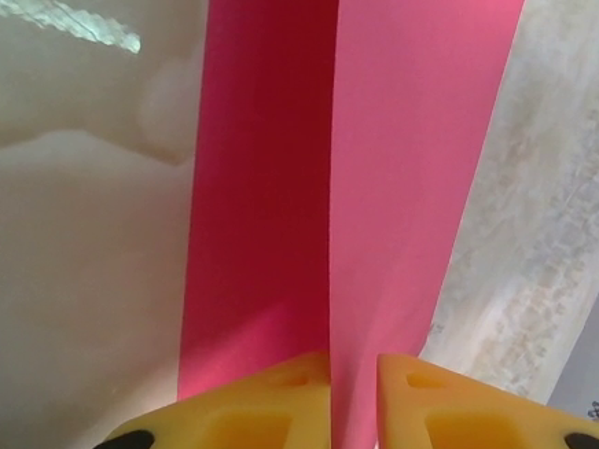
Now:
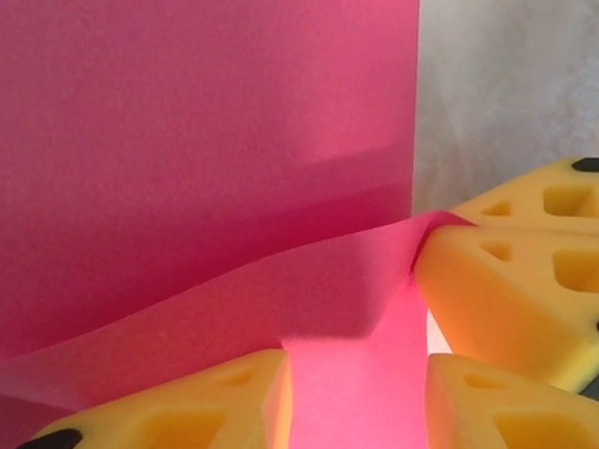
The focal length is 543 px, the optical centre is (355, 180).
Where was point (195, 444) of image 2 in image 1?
on the gripper
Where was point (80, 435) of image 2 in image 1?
on the gripper
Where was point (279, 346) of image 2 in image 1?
on the gripper
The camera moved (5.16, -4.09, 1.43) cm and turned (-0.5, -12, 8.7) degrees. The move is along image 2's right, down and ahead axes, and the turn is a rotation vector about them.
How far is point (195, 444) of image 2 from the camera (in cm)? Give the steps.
Same point in image 1: it moves with the camera, so can't triangulate
Depth ≈ 7.2 cm
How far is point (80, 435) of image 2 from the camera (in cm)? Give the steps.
Same point in image 1: it moves with the camera, so can't triangulate
Depth ≈ 6.3 cm
